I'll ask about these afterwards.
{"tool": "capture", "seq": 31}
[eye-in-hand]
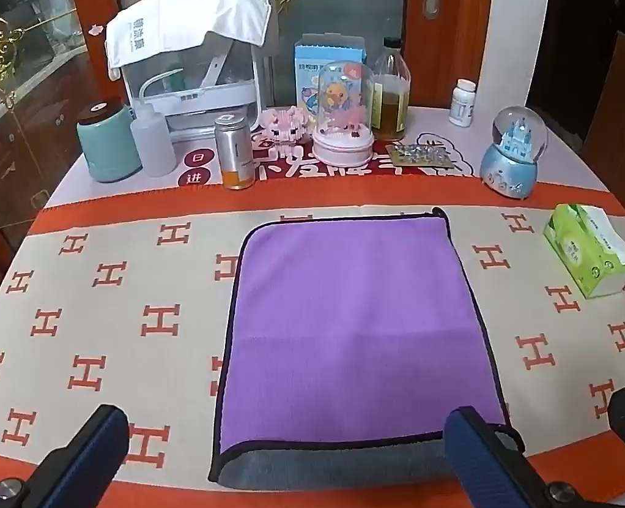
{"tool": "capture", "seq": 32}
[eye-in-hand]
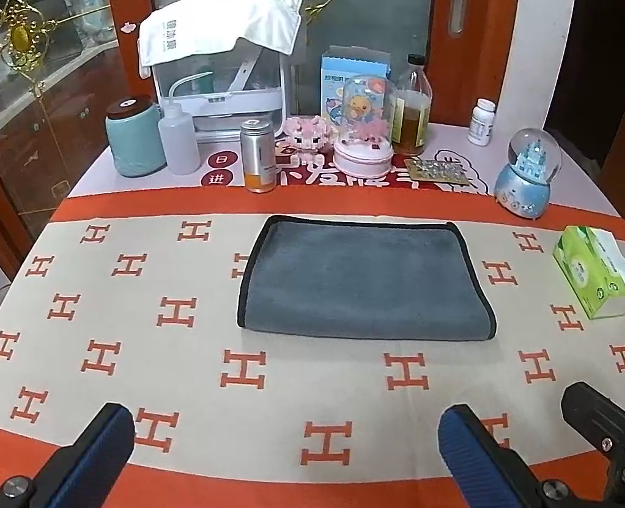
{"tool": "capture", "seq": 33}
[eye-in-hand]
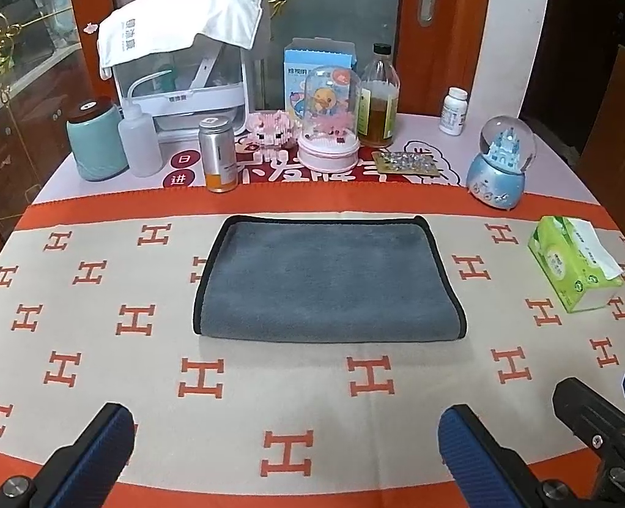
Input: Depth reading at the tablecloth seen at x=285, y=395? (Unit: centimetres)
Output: 35 centimeters
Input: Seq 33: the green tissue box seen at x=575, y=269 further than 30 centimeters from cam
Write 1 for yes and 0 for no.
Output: 1
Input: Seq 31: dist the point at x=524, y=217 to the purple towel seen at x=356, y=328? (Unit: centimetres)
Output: 37 centimeters
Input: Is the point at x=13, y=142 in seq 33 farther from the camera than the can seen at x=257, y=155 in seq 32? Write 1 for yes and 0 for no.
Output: 1
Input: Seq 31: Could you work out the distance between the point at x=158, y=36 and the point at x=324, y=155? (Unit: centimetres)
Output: 36 centimeters
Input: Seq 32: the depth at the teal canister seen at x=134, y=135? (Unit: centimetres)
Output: 59 centimeters
